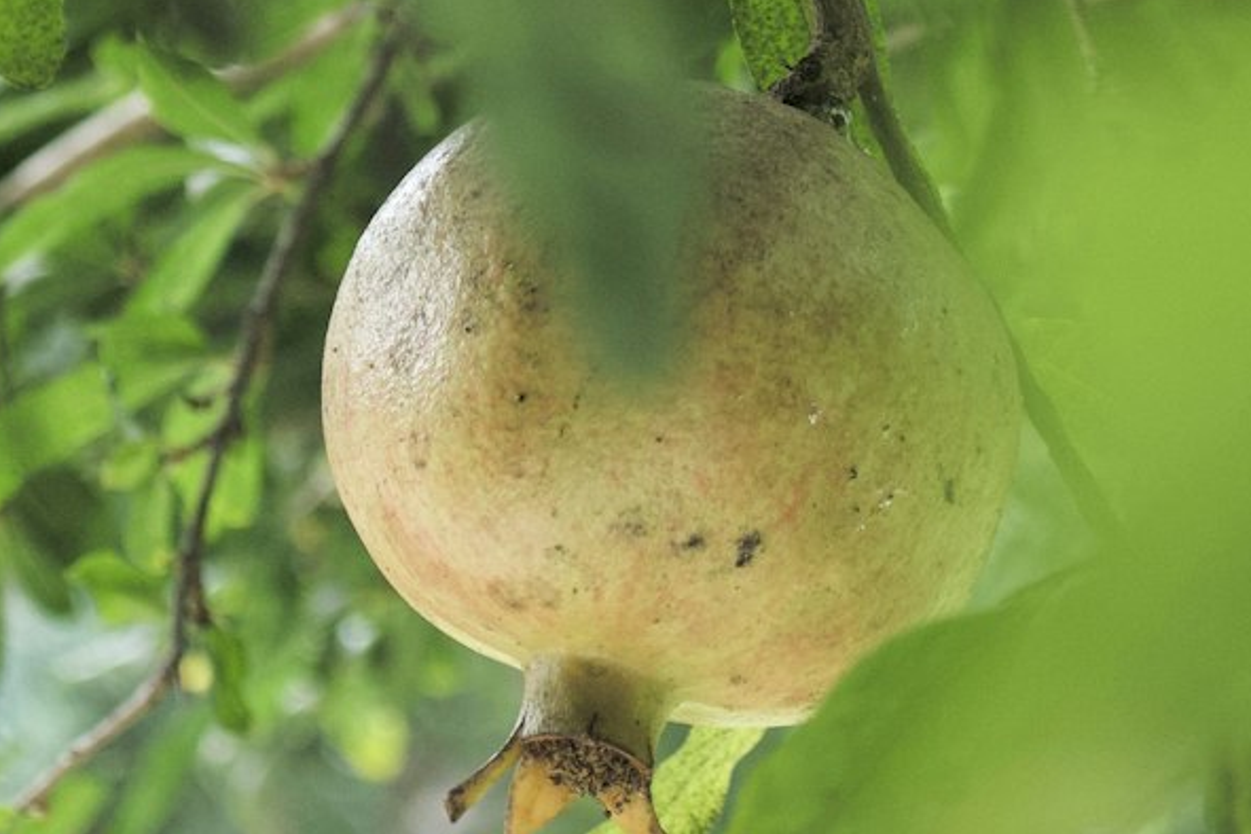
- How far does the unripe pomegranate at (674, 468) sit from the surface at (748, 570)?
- It comes to 19 mm.
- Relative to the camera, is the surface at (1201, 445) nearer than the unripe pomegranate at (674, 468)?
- Yes
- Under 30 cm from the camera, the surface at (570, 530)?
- No
